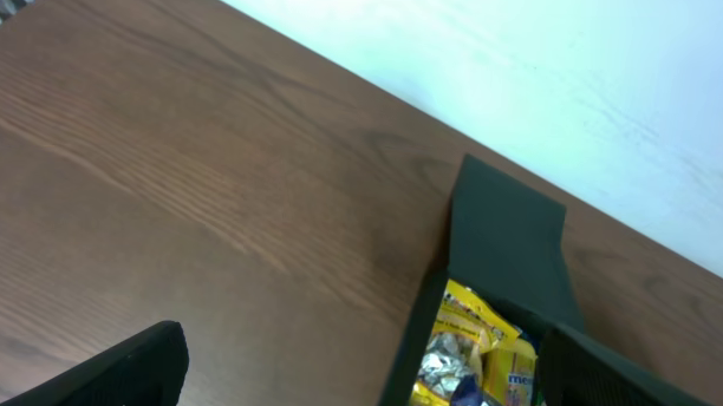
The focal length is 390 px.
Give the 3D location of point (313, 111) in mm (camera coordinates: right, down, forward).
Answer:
(-75, -143, 602)

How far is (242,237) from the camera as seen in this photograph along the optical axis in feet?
1.634

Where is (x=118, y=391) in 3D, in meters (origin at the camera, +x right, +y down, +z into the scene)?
(-0.045, 0.035, 0.070)

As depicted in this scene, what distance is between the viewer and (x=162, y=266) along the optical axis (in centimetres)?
46.0

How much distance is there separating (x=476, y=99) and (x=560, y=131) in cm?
14.0

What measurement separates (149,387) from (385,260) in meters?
0.466

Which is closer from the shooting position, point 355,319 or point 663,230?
point 355,319

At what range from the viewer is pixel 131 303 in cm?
43.6

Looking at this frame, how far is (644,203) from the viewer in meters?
0.646

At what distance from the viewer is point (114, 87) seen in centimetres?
53.1

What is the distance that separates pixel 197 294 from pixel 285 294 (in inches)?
4.10

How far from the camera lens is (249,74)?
59.7 centimetres

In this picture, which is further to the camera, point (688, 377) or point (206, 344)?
point (688, 377)

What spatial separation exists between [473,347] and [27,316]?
1.626 feet

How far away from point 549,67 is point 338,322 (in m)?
0.451

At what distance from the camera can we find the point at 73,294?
0.425m

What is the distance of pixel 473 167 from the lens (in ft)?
2.101

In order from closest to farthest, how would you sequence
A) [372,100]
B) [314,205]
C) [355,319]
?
[355,319], [314,205], [372,100]

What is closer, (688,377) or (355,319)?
(355,319)

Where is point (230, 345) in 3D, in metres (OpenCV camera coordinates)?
(-0.154, 0.168, 0.447)

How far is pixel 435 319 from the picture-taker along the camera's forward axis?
442mm

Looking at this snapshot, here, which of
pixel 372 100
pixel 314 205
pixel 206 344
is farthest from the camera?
pixel 372 100

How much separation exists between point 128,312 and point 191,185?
17.0cm
